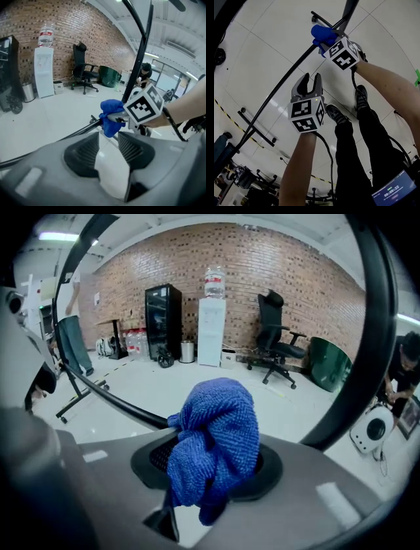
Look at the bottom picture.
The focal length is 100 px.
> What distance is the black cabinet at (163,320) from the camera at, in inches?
40.6 in
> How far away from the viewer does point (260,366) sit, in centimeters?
121.2 cm
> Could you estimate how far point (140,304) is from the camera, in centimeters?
131.3 cm
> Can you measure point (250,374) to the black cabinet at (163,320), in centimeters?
123.7 cm
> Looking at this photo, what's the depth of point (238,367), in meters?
1.294 m
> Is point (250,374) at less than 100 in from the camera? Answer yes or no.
yes
